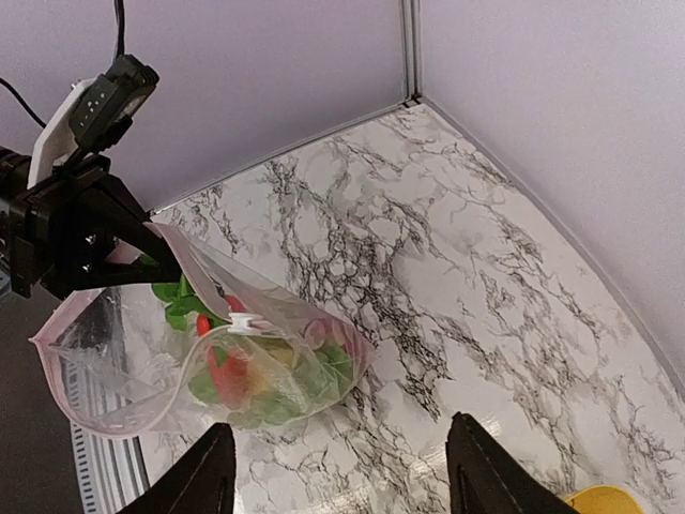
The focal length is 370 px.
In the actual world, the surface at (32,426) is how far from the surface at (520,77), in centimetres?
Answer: About 100.5 centimeters apart.
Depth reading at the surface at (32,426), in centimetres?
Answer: Estimated at 44.4 centimeters.
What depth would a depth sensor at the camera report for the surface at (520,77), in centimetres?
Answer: Depth: 48.4 centimeters.
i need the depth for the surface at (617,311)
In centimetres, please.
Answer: It's roughly 41.8 centimeters from the lens.
